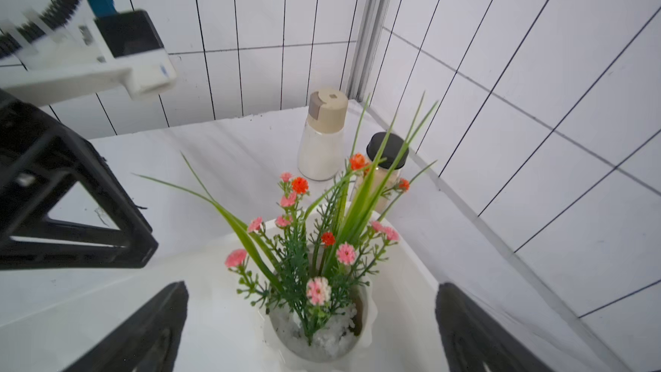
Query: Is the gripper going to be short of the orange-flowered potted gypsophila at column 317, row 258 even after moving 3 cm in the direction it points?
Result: yes
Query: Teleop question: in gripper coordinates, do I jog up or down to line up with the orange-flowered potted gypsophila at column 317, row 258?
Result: down
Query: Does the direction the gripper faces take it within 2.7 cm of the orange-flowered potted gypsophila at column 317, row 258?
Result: no
